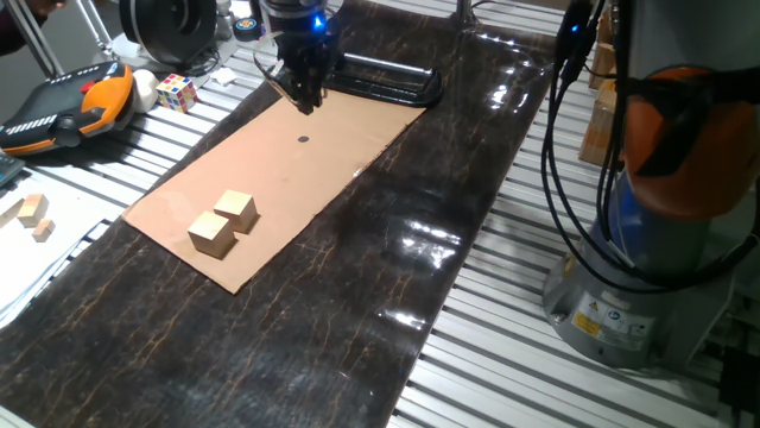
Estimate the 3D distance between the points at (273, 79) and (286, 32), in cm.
6.6
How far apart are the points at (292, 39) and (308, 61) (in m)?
0.051
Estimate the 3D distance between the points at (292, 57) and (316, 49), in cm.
4.1
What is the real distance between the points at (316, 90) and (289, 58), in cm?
9.9
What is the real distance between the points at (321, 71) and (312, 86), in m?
0.037
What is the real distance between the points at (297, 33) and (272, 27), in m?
0.038
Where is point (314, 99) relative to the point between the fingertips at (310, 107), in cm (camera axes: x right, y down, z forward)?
0.5, -1.3, 0.2
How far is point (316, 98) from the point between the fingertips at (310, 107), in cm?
1.7
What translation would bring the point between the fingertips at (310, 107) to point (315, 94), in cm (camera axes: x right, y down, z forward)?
0.8, -1.9, -0.8
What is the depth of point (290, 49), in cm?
72.9
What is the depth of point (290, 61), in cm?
74.6
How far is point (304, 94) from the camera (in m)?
0.803
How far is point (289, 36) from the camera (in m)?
0.713
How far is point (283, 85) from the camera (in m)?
0.755
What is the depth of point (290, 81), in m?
0.796
